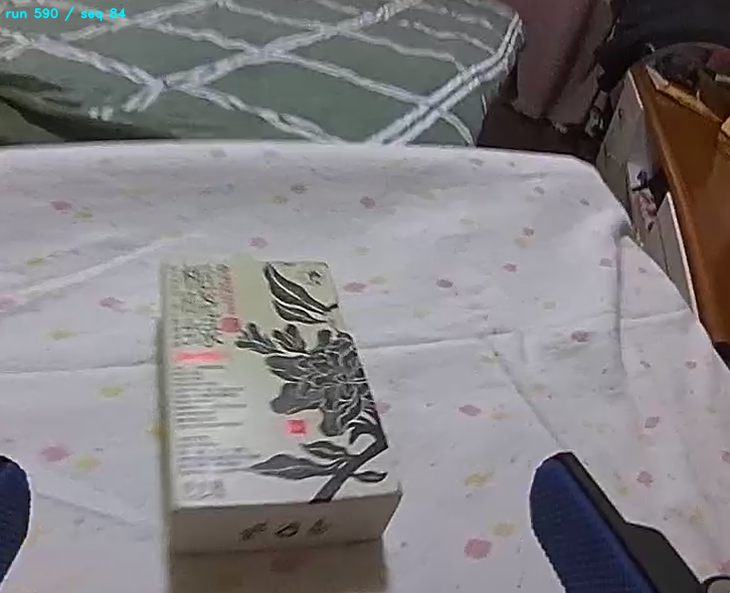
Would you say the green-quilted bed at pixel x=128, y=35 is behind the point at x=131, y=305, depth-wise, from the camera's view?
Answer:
Yes
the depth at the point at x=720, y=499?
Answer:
259 mm
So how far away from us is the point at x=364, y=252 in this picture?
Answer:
334 mm
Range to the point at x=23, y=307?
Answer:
246 mm
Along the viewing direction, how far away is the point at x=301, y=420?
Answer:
201 mm
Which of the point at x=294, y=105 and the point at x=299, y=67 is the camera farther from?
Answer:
The point at x=299, y=67
